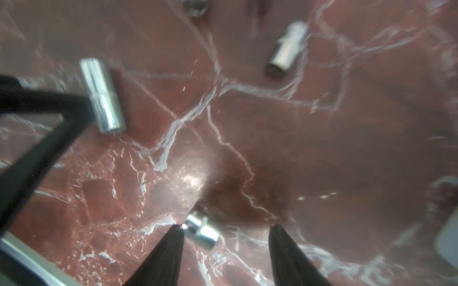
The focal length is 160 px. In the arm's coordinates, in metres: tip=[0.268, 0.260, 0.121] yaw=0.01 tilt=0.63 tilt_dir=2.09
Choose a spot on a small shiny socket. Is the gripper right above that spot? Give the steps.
Small shiny socket: at (96, 73)
Spot straight below the gripper: (238, 215)
Error right in the image ≈ -0.091 m
Error up in the image ≈ 0.096 m
Image right, in the arm's axes = (cos(yaw), sin(yaw)) = (cos(0.01), sin(0.01)) = (1.000, 0.010)
Image up, in the arm's axes = (-sin(yaw), cos(yaw)) = (-0.010, 1.000)
Move = error right · image right + error up · image up = -0.091 · (1.000, 0.010) + 0.096 · (-0.010, 1.000) = (-0.092, 0.095) m
New position = tip + move = (0.268, 0.260) + (-0.092, 0.095) = (0.176, 0.355) m
Length of the move = √((-0.092)² + 0.095²) = 0.132 m
Lined up (within 0.02 m)? 0.132 ≥ 0.02, so no
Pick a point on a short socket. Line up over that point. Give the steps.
Short socket: at (288, 47)
Spot straight below the gripper: (238, 215)
Error right in the image ≈ 0.036 m
Error up in the image ≈ 0.105 m
Image right, in the arm's axes = (cos(yaw), sin(yaw)) = (cos(0.01), sin(0.01)) = (1.000, 0.010)
Image up, in the arm's axes = (-sin(yaw), cos(yaw)) = (-0.010, 1.000)
Move = error right · image right + error up · image up = 0.036 · (1.000, 0.010) + 0.105 · (-0.010, 1.000) = (0.035, 0.105) m
New position = tip + move = (0.268, 0.260) + (0.035, 0.105) = (0.303, 0.365) m
Length of the move = √(0.035² + 0.105²) = 0.111 m
Lined up before the move (within 0.02 m)? 0.111 ≥ 0.02, so no
